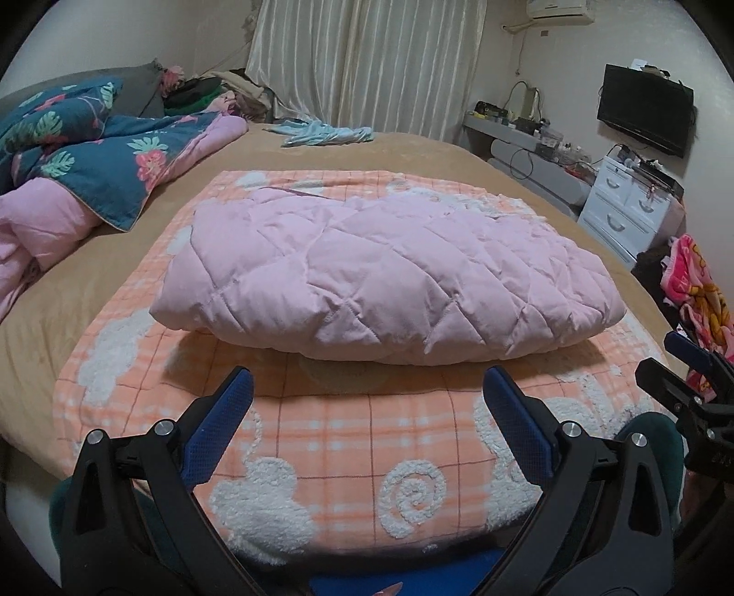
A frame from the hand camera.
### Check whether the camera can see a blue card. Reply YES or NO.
NO.

### Locate an orange checked blanket and estimate the distance from the camera (centimeters). (Use "can't see it" if it's out of view.)
(367, 436), 23 centimeters

### At which pixel can you see a pink quilted garment, and how far away, in centimeters? (Use "can't see it" if it's out of view.)
(390, 284), 23 centimeters

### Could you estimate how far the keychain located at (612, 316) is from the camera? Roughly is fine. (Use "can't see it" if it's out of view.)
can't see it

### Length of the straight line joining the spot at pixel (301, 96) and the spot at pixel (313, 384)? Roughly is fine.
281 centimeters.

### Give me the depth of the wide bed located at (321, 151). Roughly is fine. (Use "can't see it" if it's out of view.)
99 centimeters.

